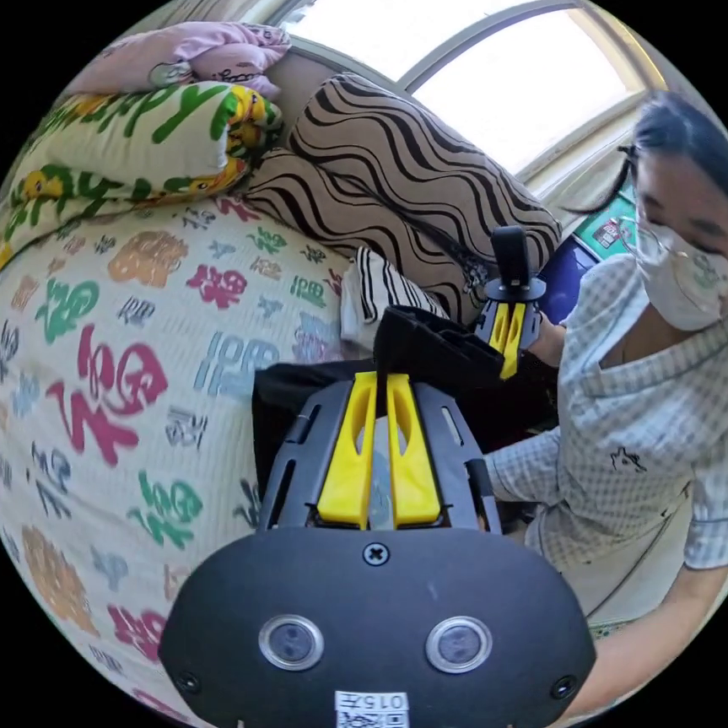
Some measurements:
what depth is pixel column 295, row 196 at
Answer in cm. 67.0
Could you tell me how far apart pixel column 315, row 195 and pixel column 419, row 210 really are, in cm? 36.8
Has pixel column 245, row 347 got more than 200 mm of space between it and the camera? Yes
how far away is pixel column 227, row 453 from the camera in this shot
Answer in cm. 34.8
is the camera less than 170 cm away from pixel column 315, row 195 Yes
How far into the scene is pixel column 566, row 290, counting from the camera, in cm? 72.1
